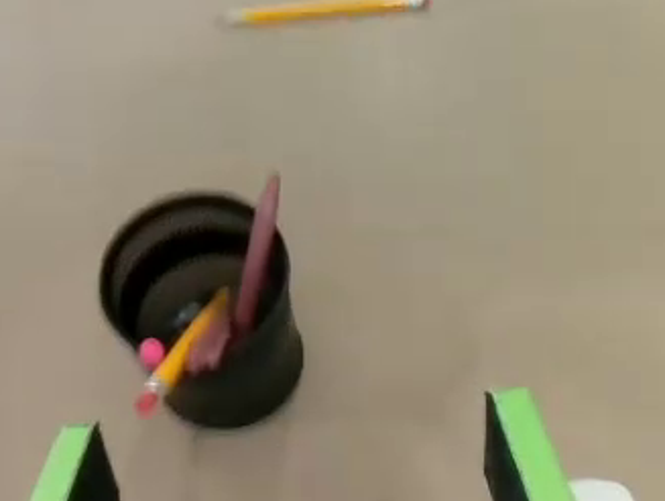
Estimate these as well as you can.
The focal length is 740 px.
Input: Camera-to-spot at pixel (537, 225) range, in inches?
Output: Maybe 16.9 inches.
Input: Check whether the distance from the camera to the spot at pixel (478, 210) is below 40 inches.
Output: Yes.
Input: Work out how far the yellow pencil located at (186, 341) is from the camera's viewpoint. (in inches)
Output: Approximately 11.3 inches.
